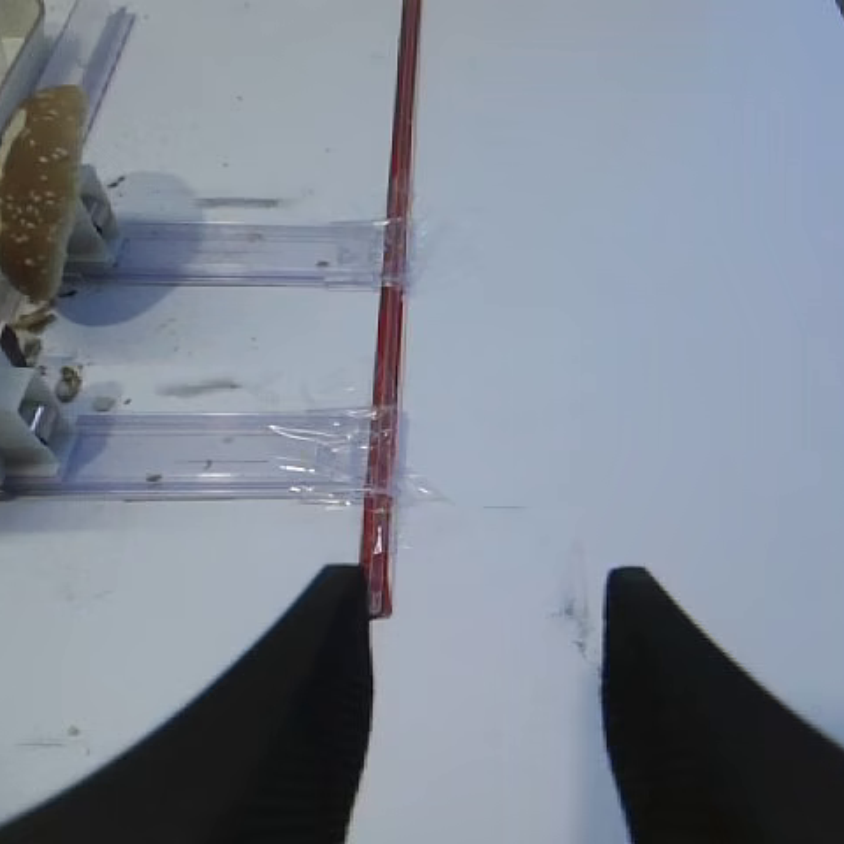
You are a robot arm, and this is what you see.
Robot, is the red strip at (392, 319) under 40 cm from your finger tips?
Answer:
Yes.
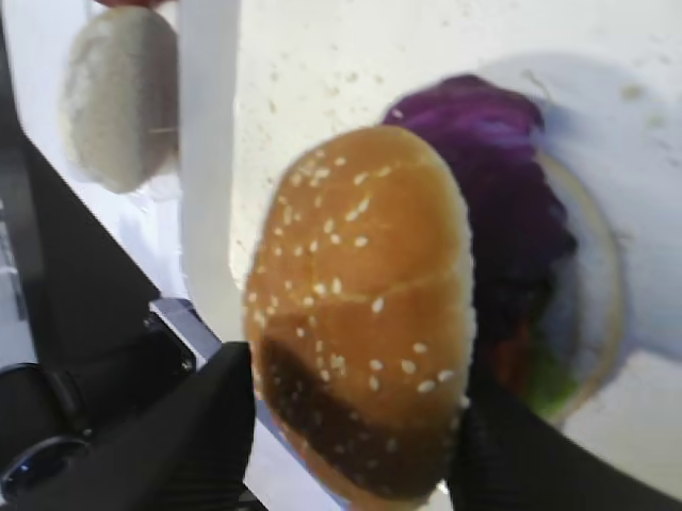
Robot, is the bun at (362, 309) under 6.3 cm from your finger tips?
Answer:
Yes.
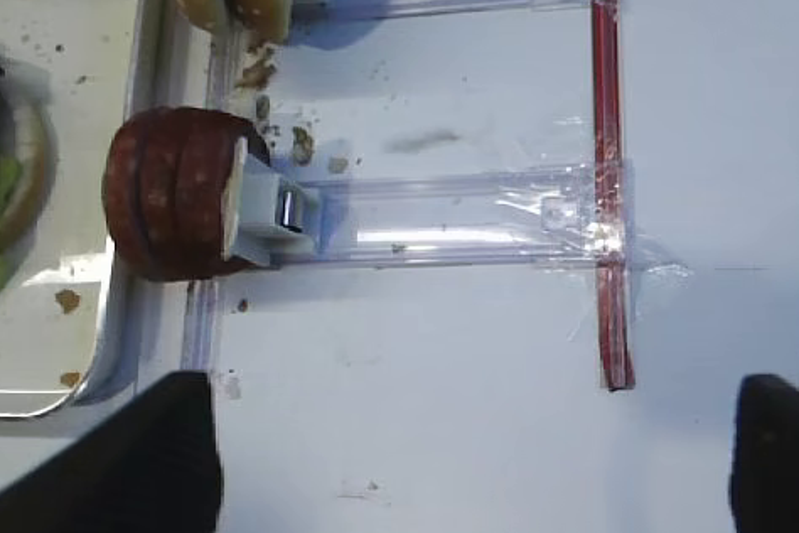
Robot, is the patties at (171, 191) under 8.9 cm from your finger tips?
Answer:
No.
